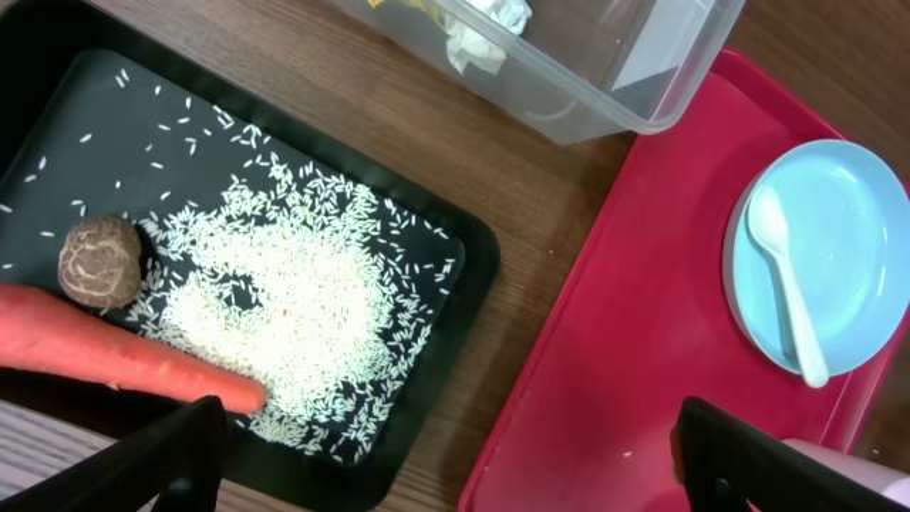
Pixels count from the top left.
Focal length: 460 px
Question for the scene: gripper goes 53 millimeters ahead in its facing direction — is the black tray at pixel (307,481) still beyond it?

Yep.

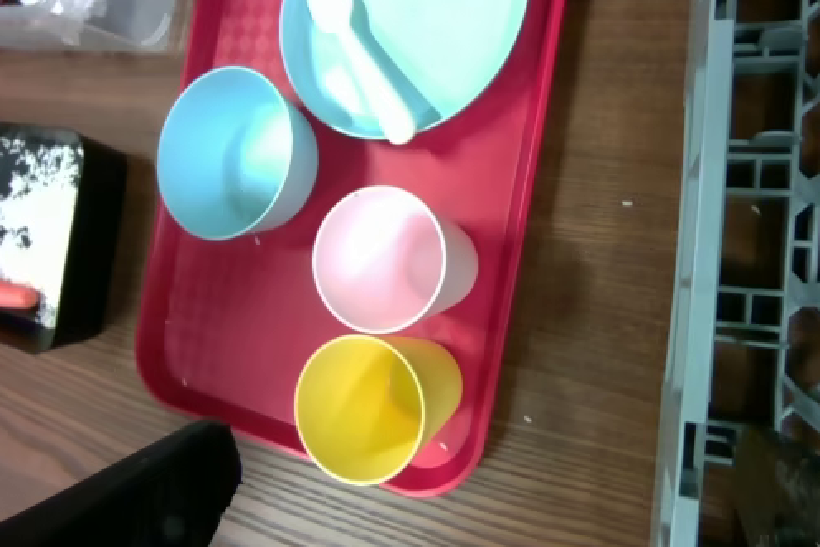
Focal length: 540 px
Question for the scene: gripper goes 160 millimeters ahead in its facing direction — is the yellow cup at pixel (379,384) still beyond it?

Yep.

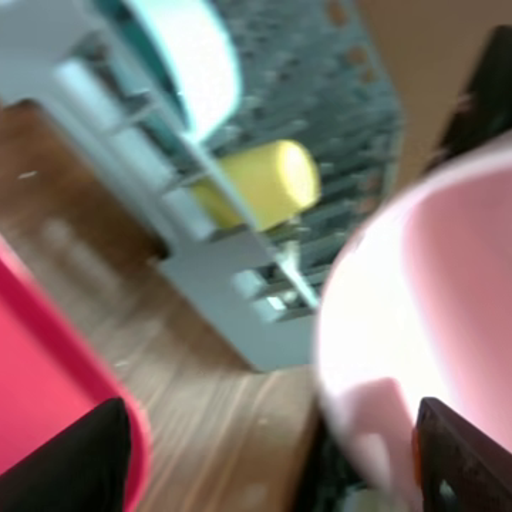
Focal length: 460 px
Question for the scene: gripper goes 110 millimeters ahead in its facing direction — is the yellow cup at pixel (270,171) still beyond it?

Yep.

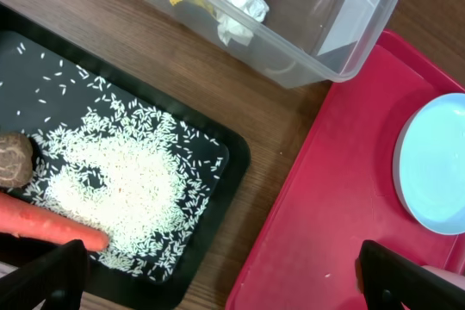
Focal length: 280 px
Question for the scene: gripper goes 100 millimeters ahead in its facing direction — is the light blue plate at pixel (447,149) still beyond it?

Yep.

